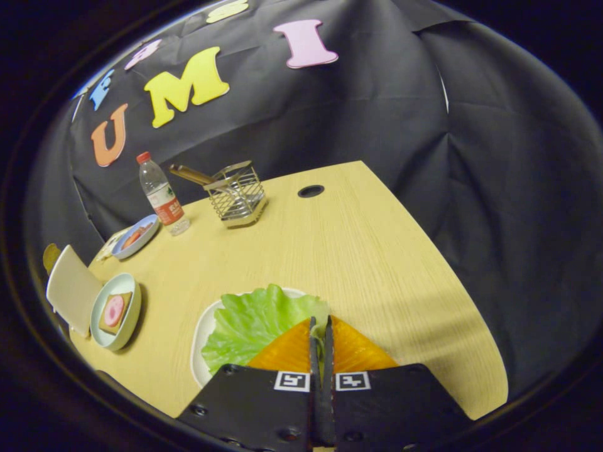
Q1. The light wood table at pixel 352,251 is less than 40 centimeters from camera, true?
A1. Yep

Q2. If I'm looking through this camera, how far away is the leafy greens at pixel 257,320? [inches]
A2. 6.5 inches or so.

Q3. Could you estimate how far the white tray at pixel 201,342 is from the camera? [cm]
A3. It's roughly 15.6 centimeters from the lens.

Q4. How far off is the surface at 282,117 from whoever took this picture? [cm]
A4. I'd say 57.7 centimeters.

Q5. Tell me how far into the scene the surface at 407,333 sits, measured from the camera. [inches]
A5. 5.2 inches, roughly.

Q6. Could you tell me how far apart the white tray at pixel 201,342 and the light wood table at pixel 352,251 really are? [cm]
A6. That's roughly 21.7 centimeters.

